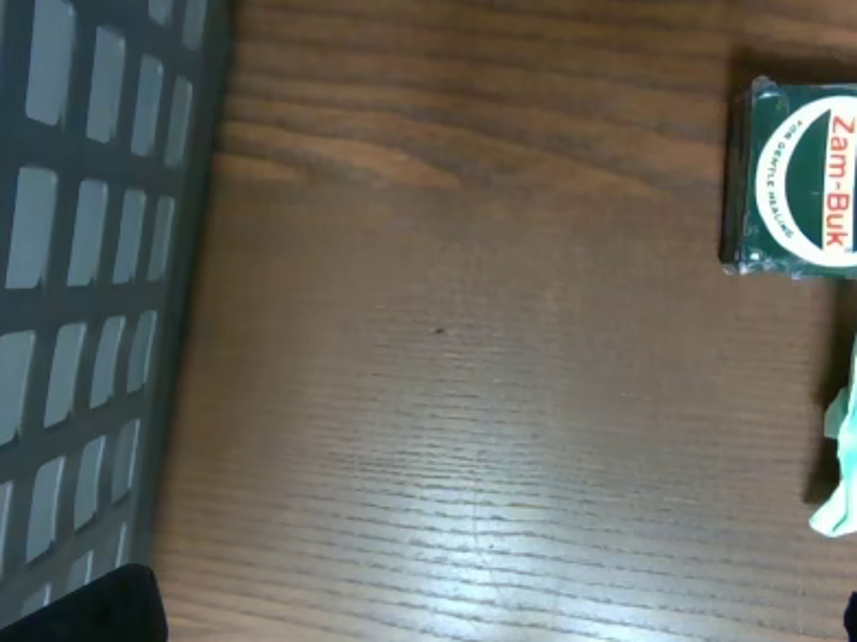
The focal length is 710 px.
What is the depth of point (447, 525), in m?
0.279
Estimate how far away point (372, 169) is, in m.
0.266
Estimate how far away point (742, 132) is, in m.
0.242
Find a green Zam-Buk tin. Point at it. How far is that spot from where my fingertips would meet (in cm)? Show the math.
Where the fingertips would meet: at (491, 608), depth ≈ 9.5 cm
Green Zam-Buk tin: at (831, 145), depth ≈ 23.1 cm
Forward = object depth - fingertip depth = 23.1 - 9.5 = 13.6 cm
Right of the fingertips ≈ 11.0 cm
Down from the fingertips ≈ -10.3 cm
Straight-line distance = sqrt(forward^2 + right^2 + down^2) = sqrt(13.6^2 + 11.0^2 + (-10.3)^2) = 20.3 cm
